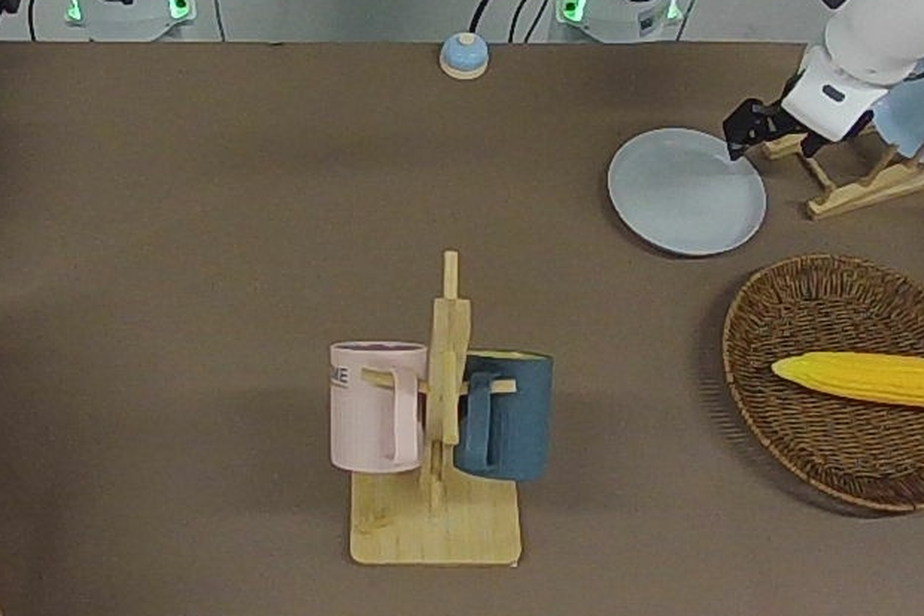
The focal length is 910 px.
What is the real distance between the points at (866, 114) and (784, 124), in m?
0.088
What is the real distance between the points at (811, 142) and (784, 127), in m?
0.091
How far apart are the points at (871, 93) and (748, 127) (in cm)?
13.7
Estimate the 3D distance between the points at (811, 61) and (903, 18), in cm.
10.7
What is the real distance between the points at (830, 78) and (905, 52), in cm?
7.3
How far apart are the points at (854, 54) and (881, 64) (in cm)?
2.5
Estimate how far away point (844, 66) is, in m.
0.864
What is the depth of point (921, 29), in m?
0.788
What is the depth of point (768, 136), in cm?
100.6
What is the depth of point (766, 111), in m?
0.982
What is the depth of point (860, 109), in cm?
87.2
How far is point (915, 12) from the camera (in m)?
0.778
